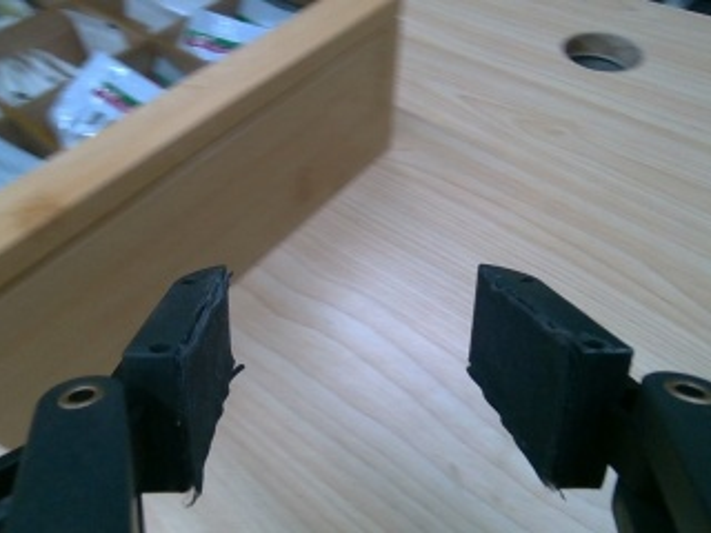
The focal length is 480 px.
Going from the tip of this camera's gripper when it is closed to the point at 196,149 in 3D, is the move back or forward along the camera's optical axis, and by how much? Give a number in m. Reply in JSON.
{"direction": "forward", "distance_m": 0.048}

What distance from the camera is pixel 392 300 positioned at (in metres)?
0.218

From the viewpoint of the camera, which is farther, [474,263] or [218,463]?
[474,263]

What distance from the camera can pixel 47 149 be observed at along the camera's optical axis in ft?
0.556

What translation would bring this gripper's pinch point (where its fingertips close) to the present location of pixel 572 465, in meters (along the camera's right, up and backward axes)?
(0.035, -0.024, 0.036)

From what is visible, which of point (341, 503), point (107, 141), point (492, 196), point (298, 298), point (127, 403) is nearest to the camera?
point (127, 403)

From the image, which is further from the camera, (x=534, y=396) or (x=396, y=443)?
(x=396, y=443)

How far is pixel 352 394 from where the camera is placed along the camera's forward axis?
0.629 feet

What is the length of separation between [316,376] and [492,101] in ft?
0.684

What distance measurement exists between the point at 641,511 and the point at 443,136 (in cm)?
24.2

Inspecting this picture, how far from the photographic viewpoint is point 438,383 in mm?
195

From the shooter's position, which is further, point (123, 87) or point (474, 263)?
point (474, 263)

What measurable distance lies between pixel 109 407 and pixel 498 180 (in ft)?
0.783

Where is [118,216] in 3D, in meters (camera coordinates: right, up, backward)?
(-0.076, 0.016, -0.148)

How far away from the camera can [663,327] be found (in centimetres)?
21.2

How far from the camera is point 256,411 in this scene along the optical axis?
18.6 centimetres

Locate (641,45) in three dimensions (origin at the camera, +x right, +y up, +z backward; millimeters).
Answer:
(192, 150, -344)

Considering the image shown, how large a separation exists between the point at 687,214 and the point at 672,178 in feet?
0.083

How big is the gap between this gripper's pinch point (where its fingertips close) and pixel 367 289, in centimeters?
10.8

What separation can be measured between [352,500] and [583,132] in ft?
0.778

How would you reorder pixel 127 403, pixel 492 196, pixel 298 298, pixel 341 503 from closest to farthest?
1. pixel 127 403
2. pixel 341 503
3. pixel 298 298
4. pixel 492 196

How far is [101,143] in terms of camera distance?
146 millimetres

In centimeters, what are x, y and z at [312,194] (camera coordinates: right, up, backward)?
(-2.2, 3.5, -23.6)

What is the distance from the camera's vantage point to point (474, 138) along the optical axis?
28.4cm

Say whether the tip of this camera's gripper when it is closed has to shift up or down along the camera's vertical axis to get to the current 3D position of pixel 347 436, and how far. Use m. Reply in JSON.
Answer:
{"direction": "down", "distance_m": 0.057}

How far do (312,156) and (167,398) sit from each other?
0.553 feet

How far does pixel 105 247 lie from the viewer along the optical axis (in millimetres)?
150
